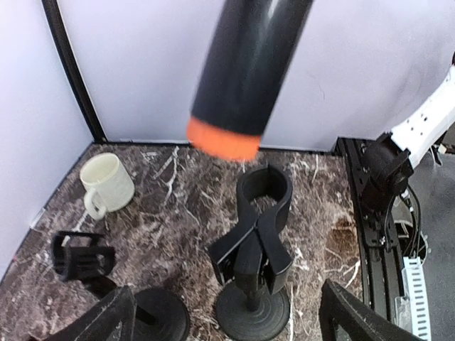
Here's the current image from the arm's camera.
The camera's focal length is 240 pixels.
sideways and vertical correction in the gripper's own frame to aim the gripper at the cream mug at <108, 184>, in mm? You'd move 224 mm left and 114 mm down.
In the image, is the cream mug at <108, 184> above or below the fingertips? The cream mug at <108, 184> appears above the fingertips in the image.
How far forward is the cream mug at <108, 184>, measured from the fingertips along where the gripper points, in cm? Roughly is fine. Looks like 33 cm.
